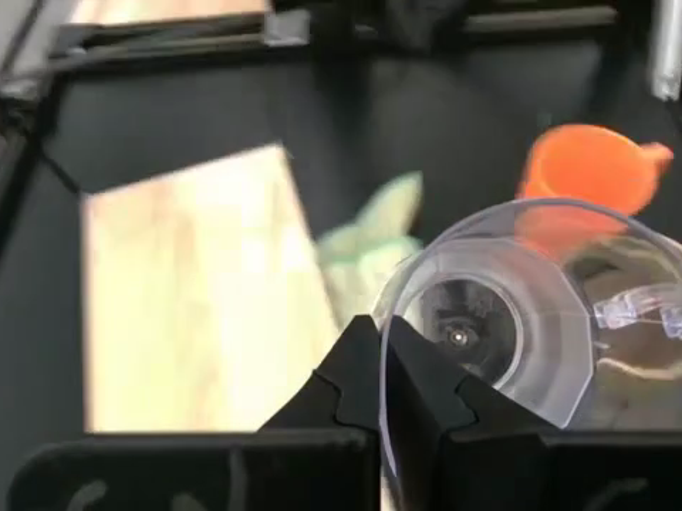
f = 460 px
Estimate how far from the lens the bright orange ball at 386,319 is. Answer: No bright orange ball in view, so I can't say.
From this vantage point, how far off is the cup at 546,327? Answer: 14.3 cm
